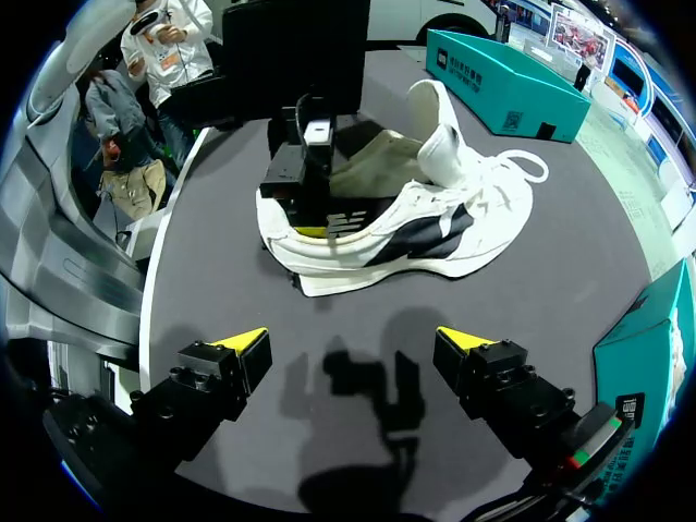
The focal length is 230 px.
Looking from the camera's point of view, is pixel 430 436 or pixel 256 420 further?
pixel 256 420

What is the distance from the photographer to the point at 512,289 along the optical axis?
212mm

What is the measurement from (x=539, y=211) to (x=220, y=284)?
452 millimetres

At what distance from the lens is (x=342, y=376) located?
202 mm

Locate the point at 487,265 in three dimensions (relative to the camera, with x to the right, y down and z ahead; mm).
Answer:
(158, 7, 228)

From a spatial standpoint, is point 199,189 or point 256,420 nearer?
point 256,420

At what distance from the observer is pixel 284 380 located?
0.205 meters

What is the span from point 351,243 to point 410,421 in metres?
0.175

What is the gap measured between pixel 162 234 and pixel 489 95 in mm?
651

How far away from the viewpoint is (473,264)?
0.215 meters

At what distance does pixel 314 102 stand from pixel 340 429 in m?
0.254

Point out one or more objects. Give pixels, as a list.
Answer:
- tongue (437, 125)

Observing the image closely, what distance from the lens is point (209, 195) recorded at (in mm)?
332

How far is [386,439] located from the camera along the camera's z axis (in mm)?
169

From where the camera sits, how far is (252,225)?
290 millimetres

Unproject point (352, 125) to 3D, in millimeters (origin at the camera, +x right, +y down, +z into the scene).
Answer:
(7, -238, 359)

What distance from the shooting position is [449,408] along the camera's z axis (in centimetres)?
17.4

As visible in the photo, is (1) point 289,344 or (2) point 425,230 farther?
(1) point 289,344
